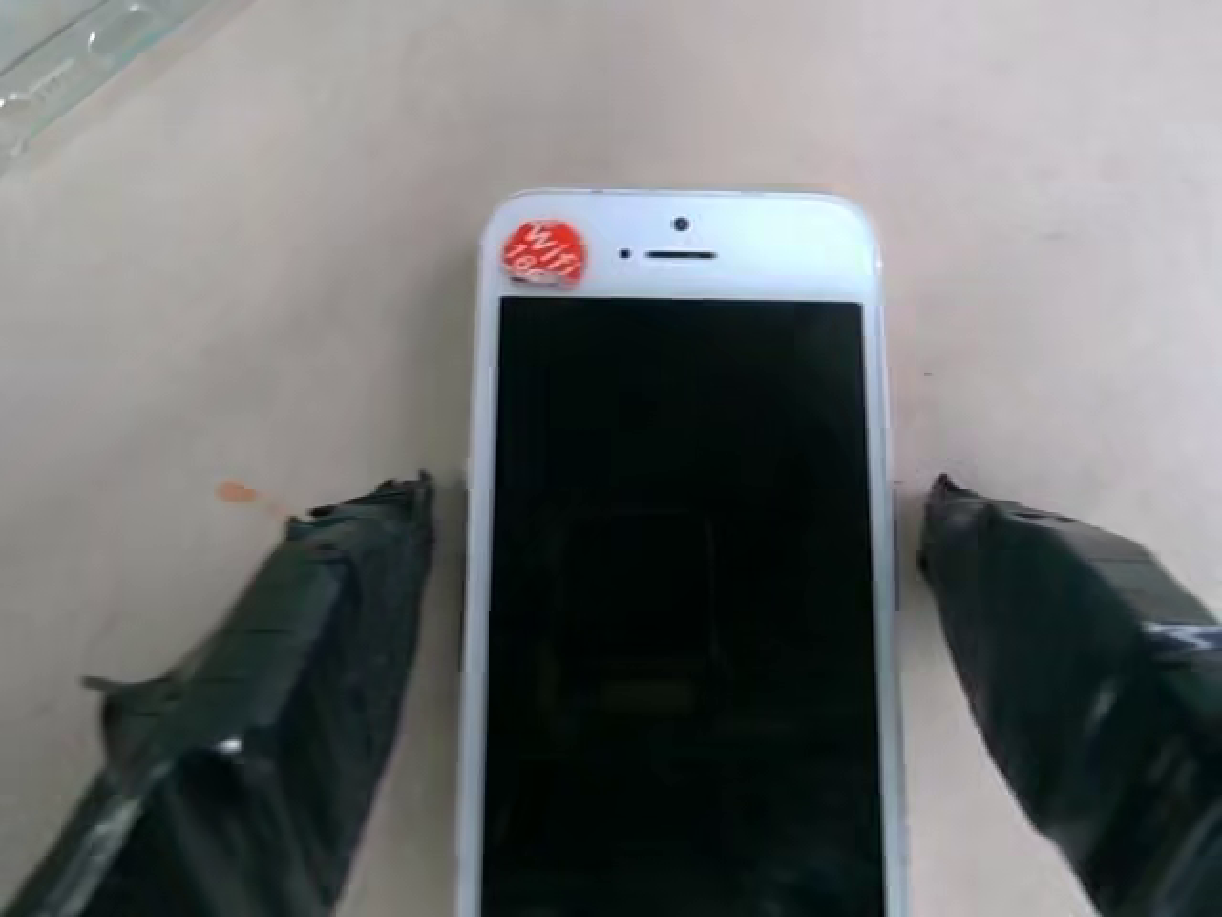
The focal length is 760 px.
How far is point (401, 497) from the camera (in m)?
0.095
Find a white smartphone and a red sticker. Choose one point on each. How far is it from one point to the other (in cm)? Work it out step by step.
White smartphone: at (680, 707), depth ~ 8.9 cm
Red sticker: at (545, 253), depth ~ 10.4 cm
Difference in the image plane ~ 6.0 cm
Depth difference = 10.4 - 8.9 = 1.5 cm
Distance = sqrt(difference in the image plane**2 + depth difference**2) = sqrt(6.0**2 + 1.5**2) = 6.2 cm
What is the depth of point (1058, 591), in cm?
7.0
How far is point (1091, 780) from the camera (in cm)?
6.6
